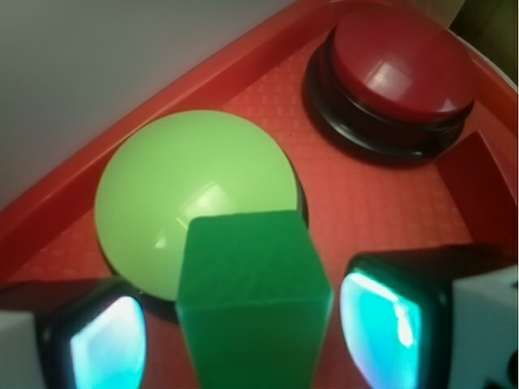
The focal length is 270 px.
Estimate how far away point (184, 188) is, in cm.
9.1
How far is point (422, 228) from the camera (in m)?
0.122
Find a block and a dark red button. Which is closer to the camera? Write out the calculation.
Block: at (252, 299), depth ≈ 5.0 cm
Dark red button: at (397, 69), depth ≈ 11.4 cm
Compare the depths: 5.0 < 11.4
Closer to the camera: block
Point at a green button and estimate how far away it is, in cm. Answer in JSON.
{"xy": [194, 194], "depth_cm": 9.0}
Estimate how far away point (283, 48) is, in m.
0.155
